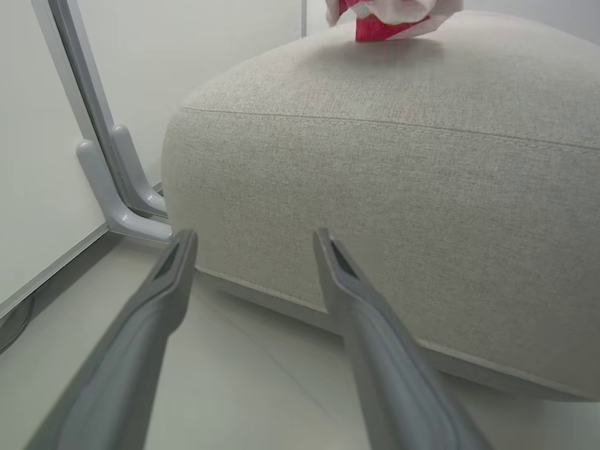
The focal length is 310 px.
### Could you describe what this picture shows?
Two grey gripper fingers point toward a rounded, light grey upholstered seat with a crumpled red-and-white item on top, beside white panels with grey supports on a pale floor.

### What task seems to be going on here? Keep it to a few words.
Possibly picking up or placing a red-and-white item

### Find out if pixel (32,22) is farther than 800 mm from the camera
no

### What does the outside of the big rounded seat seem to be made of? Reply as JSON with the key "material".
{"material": "woven fabric"}

